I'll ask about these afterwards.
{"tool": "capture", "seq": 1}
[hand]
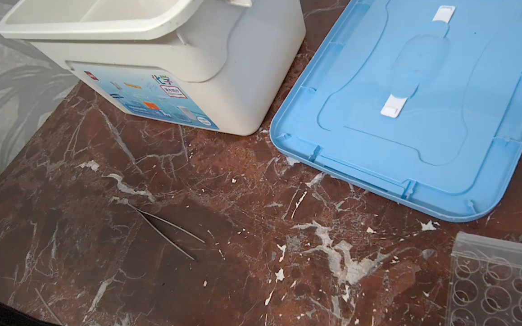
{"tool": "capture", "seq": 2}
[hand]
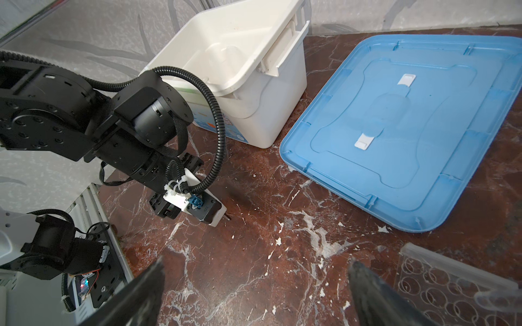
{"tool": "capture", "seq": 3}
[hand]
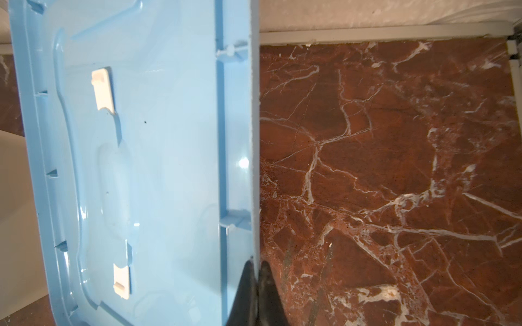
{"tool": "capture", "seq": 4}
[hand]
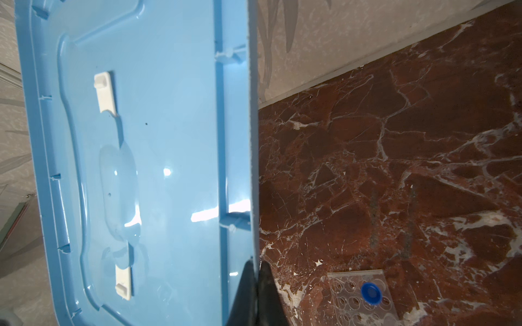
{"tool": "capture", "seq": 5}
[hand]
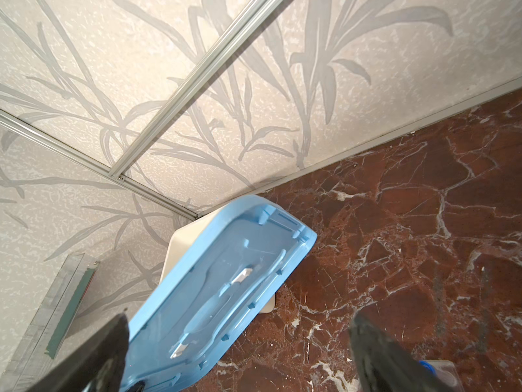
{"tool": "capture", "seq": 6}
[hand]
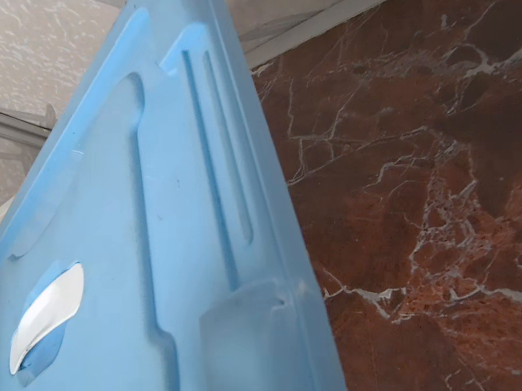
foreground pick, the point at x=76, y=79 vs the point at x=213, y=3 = The point at x=213, y=3.
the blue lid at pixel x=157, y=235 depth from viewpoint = 15.3 centimetres.
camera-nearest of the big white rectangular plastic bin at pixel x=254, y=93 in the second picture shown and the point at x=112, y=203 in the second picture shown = The big white rectangular plastic bin at pixel x=254, y=93 in the second picture shown.
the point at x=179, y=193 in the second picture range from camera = 25.9 centimetres.
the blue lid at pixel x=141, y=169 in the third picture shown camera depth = 13.3 centimetres.
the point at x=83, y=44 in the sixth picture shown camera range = 47.1 centimetres.
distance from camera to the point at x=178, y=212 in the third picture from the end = 12.2 centimetres.
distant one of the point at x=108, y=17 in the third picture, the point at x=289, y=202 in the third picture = The point at x=289, y=202 in the third picture.
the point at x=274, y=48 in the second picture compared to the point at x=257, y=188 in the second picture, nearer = The point at x=274, y=48 in the second picture.
